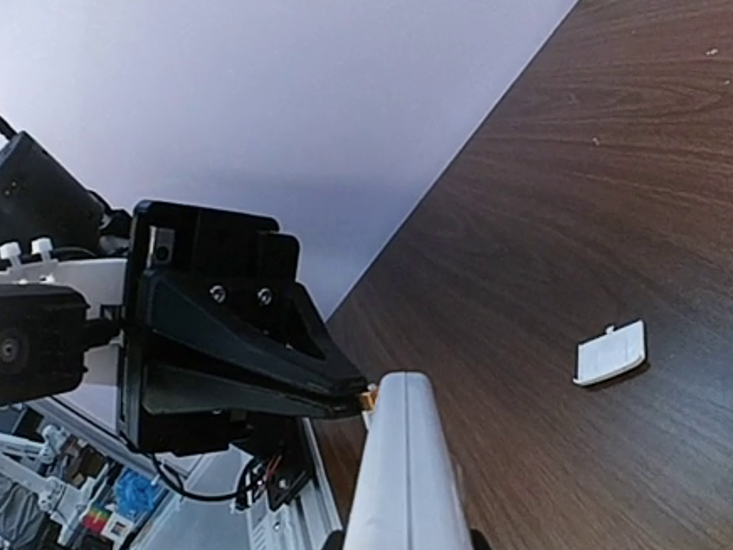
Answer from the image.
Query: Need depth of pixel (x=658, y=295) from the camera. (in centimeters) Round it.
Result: Roughly 33cm from the viewpoint.
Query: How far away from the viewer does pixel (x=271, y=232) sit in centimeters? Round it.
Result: Somewhere near 24cm.
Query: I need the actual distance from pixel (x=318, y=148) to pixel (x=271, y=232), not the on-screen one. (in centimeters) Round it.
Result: Somewhere around 54cm.
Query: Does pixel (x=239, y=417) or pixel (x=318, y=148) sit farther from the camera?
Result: I'd go with pixel (x=318, y=148).
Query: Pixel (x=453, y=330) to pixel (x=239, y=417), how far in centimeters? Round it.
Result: approx 30cm
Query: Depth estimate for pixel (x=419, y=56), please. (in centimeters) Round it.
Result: Close to 76cm.
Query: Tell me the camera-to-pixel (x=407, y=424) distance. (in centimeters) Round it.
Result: Depth: 11cm.
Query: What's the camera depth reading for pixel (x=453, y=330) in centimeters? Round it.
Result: Pixel (x=453, y=330) sits about 51cm away.
